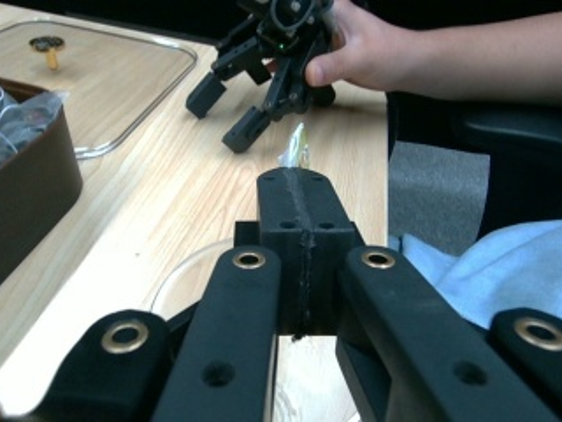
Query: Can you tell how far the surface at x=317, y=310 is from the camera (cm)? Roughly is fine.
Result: 9 cm.
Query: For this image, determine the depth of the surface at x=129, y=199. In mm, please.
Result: 274 mm.
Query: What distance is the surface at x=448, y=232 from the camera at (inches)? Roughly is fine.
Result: 49 in.
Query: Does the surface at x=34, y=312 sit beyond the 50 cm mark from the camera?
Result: No.
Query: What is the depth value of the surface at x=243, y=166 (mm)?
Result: 322 mm.
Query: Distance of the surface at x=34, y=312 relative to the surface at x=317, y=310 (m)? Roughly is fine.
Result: 0.18 m.
